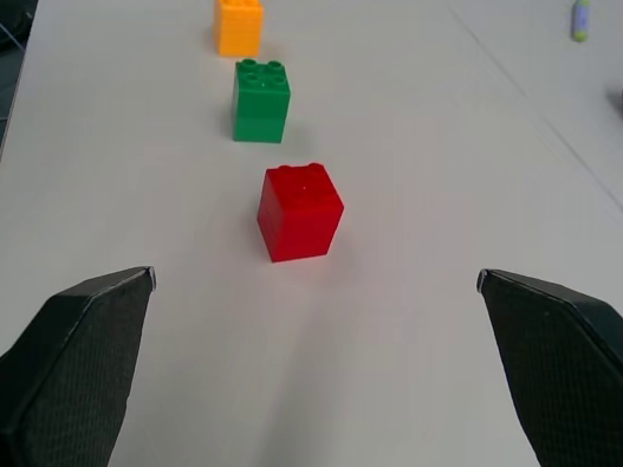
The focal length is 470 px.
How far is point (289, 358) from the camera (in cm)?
20.6
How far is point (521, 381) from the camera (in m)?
0.084
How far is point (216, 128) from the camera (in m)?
0.297
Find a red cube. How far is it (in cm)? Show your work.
Pixel: (299, 207)
Edge pixels: (294, 166), (306, 257)
Size in pixels = √((306 - 294)² + (257 - 166)²) = 92 px
Real size ≈ 4.6 cm
Distance = focal length × real size / size in pixels = 470 × 4.6 / 92 = 23.5 cm
